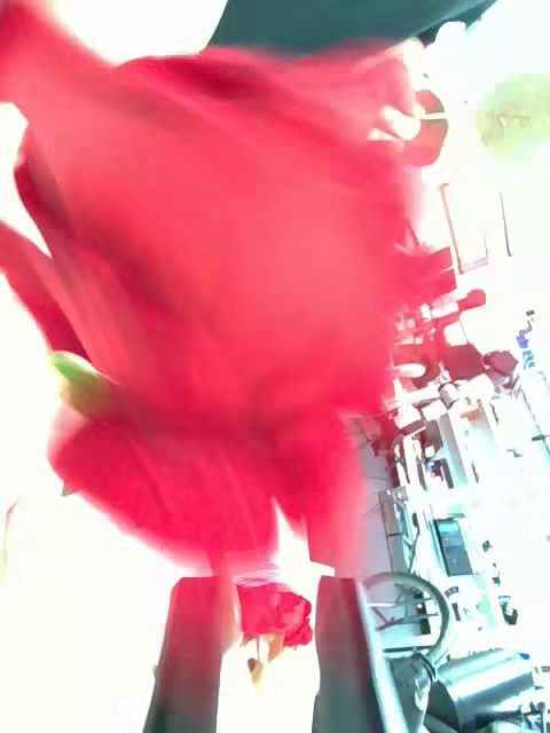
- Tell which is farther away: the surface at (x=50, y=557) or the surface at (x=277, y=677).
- the surface at (x=277, y=677)
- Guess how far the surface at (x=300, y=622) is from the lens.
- 69.4 centimetres
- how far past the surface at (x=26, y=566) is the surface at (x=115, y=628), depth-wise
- 6.8 centimetres
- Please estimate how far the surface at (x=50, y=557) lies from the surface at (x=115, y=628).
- 11.5 centimetres
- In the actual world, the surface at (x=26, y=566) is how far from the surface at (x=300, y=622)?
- 44.4 centimetres
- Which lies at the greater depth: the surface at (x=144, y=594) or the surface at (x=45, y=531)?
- the surface at (x=144, y=594)
